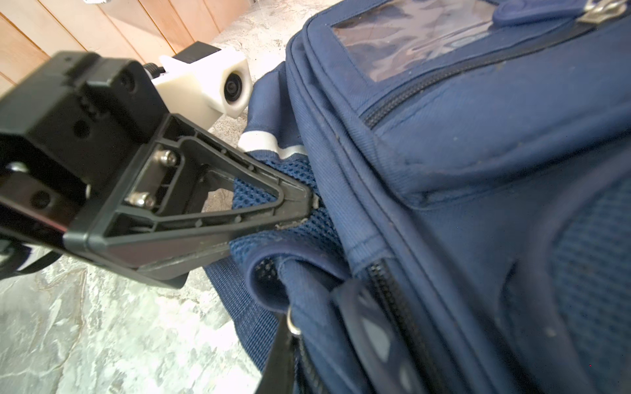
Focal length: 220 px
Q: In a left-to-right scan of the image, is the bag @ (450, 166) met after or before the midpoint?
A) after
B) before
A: A
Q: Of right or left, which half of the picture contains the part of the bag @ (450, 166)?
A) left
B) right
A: B
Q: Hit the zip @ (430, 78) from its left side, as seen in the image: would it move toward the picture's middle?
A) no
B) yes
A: A
